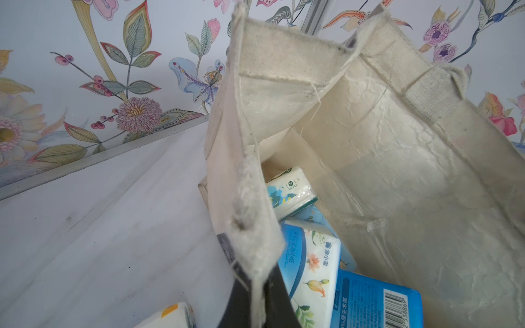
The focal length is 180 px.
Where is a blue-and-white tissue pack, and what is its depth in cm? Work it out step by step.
Location: (290, 193)
Opposite edges: (279, 174), (298, 210)
Size in pixels = sqrt((298 - 279)^2 + (210 - 174)^2) = 41 px
Actual size: about 5.4 cm
Distance from the camera = focal length * actual size / size in pixels = 180 * 5.4 / 41 = 23.7 cm
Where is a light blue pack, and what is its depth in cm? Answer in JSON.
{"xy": [372, 303], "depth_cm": 19.3}
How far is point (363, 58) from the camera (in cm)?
16.1
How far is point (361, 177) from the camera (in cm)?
23.2
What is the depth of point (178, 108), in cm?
44.6
